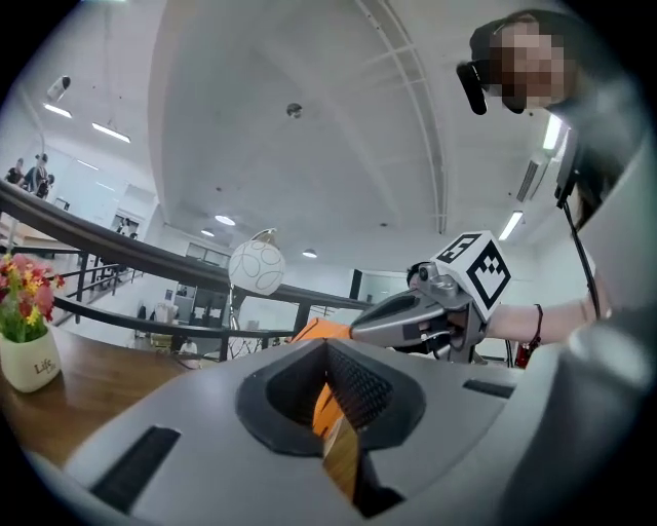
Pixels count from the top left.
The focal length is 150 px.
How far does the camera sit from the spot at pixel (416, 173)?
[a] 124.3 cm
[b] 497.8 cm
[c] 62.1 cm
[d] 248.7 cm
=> d
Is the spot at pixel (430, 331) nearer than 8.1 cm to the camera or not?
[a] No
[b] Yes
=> a
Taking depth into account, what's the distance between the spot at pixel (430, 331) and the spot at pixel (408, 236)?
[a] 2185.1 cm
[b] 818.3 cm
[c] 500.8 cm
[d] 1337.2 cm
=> c
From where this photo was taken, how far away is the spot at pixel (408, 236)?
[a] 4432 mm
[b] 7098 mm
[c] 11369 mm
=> a
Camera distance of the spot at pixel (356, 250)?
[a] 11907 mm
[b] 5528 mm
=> b
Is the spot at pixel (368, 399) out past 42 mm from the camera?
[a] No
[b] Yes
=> b
